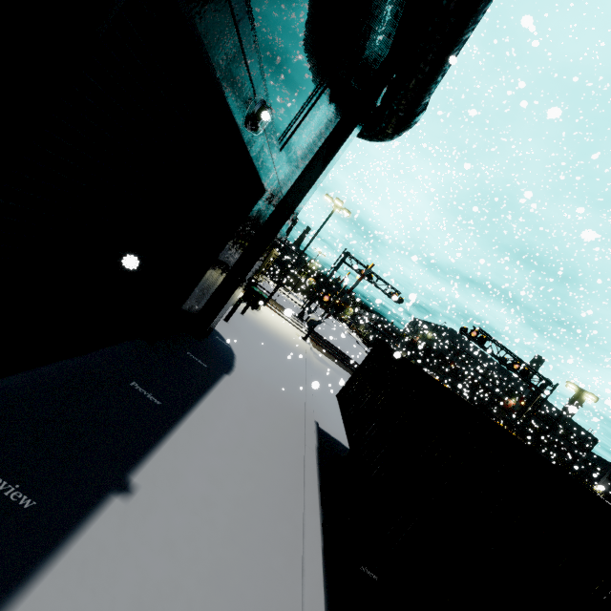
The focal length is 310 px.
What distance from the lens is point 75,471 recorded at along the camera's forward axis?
3.46 metres

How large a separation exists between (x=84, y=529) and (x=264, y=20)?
584 cm

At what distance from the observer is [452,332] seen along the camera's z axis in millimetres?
65688

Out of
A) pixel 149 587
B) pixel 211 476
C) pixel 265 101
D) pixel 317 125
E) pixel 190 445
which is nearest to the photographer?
pixel 149 587

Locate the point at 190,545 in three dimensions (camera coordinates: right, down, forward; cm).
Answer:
(-135, 281, 358)

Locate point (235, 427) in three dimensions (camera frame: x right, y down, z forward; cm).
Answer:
(-148, 256, 642)

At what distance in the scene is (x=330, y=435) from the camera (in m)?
10.3

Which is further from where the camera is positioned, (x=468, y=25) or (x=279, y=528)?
(x=468, y=25)

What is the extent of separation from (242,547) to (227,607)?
0.73 m

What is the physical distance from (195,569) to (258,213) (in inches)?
272

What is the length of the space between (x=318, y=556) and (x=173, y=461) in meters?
2.68

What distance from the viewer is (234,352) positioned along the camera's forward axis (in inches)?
408

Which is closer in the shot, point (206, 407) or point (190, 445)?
point (190, 445)

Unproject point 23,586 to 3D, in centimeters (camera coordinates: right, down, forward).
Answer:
(-223, 223, 242)

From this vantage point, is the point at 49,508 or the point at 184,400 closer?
the point at 49,508

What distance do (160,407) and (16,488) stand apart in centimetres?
247

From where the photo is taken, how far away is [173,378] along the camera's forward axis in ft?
21.3

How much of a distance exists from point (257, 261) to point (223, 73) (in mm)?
5870

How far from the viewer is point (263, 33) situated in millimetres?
3709

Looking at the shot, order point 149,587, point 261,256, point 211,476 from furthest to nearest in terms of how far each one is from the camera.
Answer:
point 261,256
point 211,476
point 149,587

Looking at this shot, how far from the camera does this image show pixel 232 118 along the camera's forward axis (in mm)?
3922

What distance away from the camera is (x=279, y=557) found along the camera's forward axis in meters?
4.27

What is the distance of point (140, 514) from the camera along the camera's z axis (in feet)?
11.6
